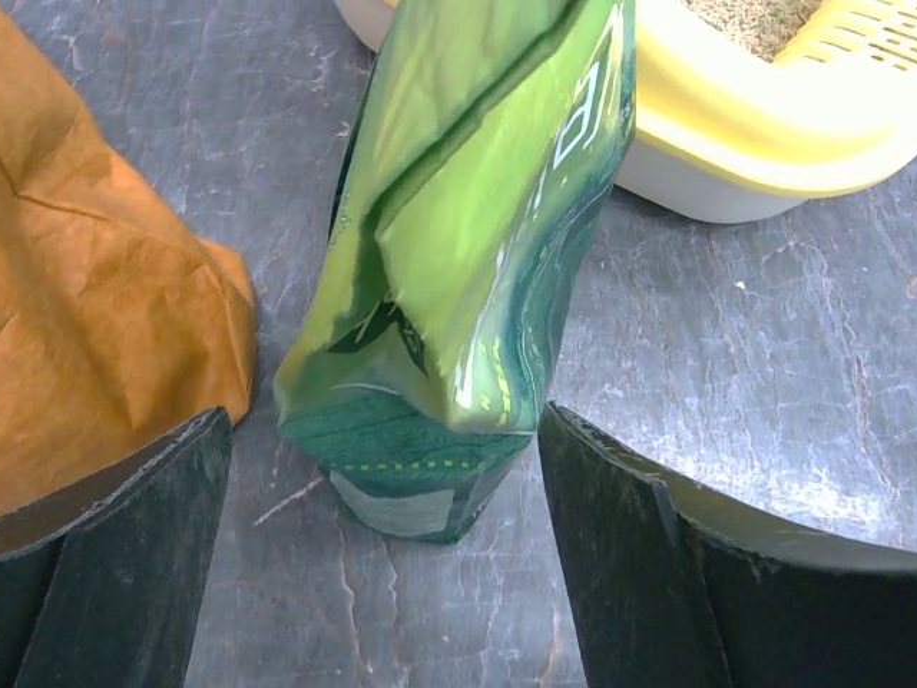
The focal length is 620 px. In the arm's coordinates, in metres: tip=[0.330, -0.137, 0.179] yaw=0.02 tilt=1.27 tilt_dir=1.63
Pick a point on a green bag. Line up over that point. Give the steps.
Green bag: pixel (492, 136)
Going straight down, the gripper lands at: (391, 432)
Offset right in the image ≈ 0.027 m
Offset up in the image ≈ 0.030 m
Image right, in the arm's axes = (cos(yaw), sin(yaw)) = (cos(0.02), sin(0.02)) = (1.000, 0.020)
Image up, in the arm's axes = (-sin(yaw), cos(yaw)) = (-0.020, 1.000)
Move = offset right × image right + offset up × image up = 0.027 × (1.000, 0.020) + 0.030 × (-0.020, 1.000) = (0.026, 0.031) m
Target = tip + move = (0.330, -0.137) + (0.026, 0.031) = (0.356, -0.106) m
Length of the move = √(0.026² + 0.031²) = 0.040 m
Already lined up (within 0.02 m)? 0.040 ≥ 0.02, so no
